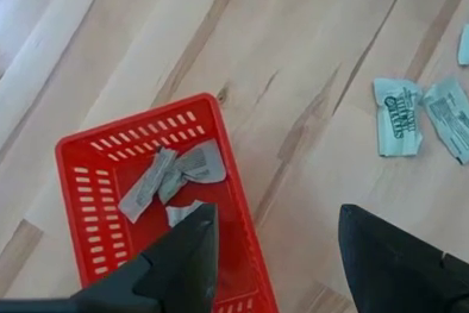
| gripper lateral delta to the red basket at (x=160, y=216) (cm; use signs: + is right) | -7.5 |
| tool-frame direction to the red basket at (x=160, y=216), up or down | down |
